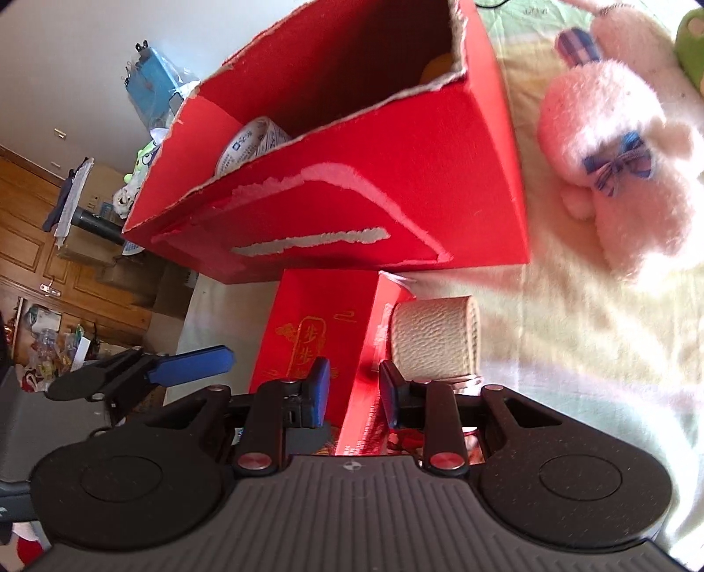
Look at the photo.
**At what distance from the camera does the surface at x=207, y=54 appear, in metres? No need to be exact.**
0.57 metres

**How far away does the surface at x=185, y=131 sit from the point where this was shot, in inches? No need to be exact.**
10 inches

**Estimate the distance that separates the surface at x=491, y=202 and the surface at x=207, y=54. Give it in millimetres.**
784 millimetres

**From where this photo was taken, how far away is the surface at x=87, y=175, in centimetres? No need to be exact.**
79 centimetres

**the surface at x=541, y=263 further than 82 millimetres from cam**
Yes

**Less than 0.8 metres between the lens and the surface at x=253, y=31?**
Yes

